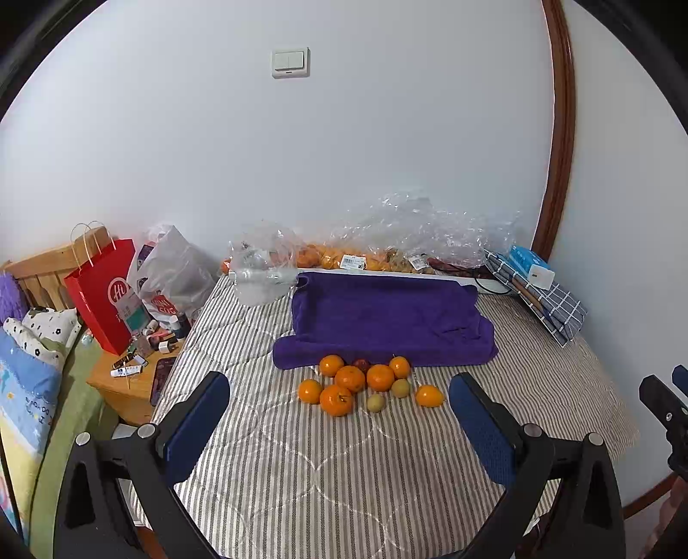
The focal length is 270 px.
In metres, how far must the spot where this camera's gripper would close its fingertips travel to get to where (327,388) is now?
0.216

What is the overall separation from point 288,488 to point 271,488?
1.9cm

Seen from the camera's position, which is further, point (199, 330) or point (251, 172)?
point (251, 172)

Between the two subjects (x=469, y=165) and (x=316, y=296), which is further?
(x=469, y=165)

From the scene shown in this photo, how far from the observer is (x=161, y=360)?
0.581 m

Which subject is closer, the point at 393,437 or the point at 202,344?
the point at 393,437

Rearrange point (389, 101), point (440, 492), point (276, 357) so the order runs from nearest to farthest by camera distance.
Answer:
point (440, 492), point (276, 357), point (389, 101)

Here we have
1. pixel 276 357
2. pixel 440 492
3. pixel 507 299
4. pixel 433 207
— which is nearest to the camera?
pixel 440 492

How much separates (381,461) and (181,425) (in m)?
0.280

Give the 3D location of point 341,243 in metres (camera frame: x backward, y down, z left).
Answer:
(-0.662, -0.139, -0.004)

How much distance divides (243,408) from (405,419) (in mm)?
224

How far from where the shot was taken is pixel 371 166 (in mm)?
593

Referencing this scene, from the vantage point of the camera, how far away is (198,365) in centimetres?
38.3

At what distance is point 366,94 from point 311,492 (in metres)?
0.752

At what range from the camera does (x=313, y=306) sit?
19.88 inches

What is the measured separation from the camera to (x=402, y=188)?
24.66 inches

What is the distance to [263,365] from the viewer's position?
39.7cm

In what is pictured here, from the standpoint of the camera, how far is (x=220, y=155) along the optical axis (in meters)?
0.548

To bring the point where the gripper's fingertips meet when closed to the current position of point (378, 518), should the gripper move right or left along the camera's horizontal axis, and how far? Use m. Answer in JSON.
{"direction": "right", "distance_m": 0.043}

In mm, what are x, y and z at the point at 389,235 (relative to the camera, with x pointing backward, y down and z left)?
(-653, -159, -126)

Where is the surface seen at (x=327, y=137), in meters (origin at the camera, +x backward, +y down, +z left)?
(-0.548, -0.383, 0.030)

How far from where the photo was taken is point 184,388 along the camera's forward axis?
34.1 centimetres

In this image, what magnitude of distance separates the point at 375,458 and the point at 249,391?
0.201 metres

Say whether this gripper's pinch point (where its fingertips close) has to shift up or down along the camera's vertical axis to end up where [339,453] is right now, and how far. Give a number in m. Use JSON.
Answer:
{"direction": "down", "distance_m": 0.155}

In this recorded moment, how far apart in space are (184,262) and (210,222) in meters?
0.145

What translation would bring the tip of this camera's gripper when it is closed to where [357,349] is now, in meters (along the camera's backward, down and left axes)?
(-0.259, 0.042, -0.026)

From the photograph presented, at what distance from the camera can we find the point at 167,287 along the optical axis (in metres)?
0.559
